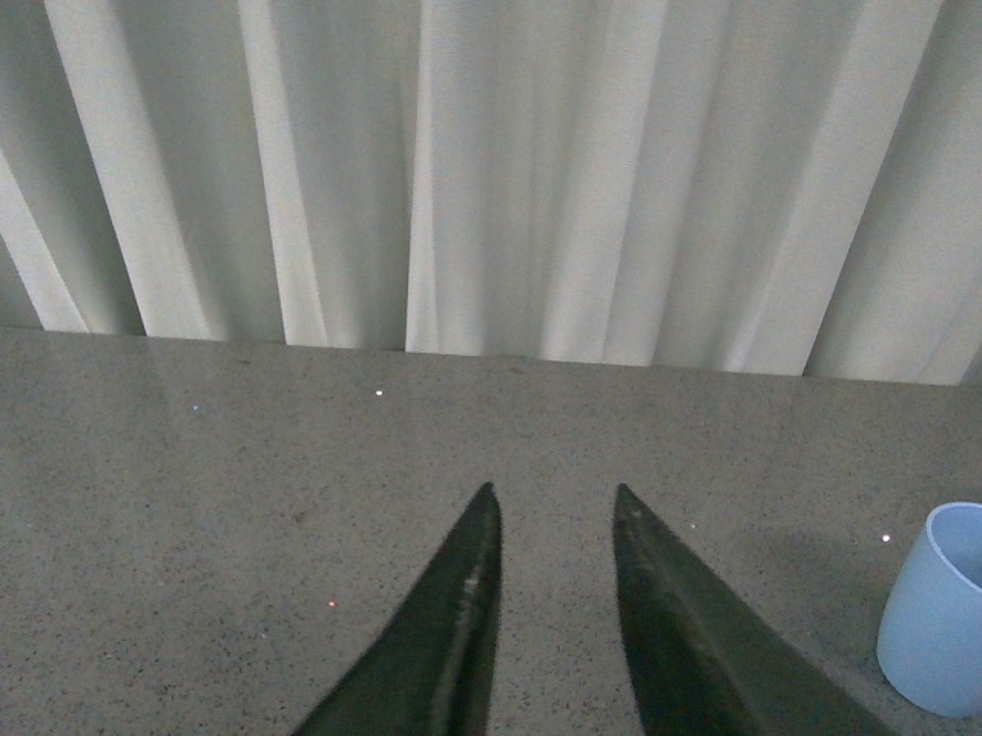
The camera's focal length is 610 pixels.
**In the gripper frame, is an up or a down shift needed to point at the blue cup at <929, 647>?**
Down.

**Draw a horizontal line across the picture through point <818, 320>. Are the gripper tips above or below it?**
Below.

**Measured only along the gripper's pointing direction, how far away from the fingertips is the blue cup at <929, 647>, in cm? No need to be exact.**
About 13 centimetres.

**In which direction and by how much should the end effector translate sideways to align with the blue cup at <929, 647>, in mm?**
Right 228 millimetres.

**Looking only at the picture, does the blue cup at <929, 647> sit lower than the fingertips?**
Yes.

